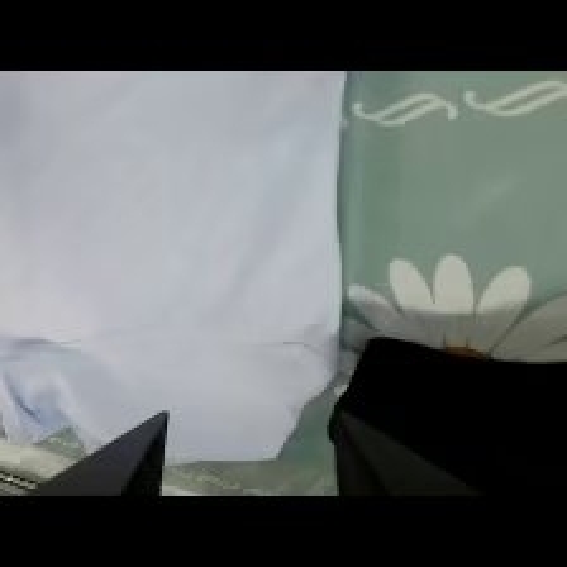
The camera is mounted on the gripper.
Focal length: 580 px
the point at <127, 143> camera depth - 9.8 in
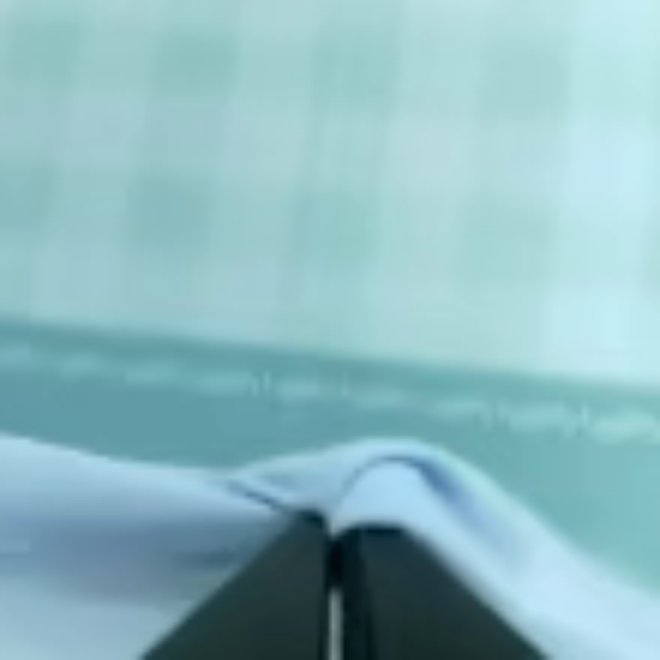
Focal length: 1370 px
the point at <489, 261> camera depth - 24.0 in
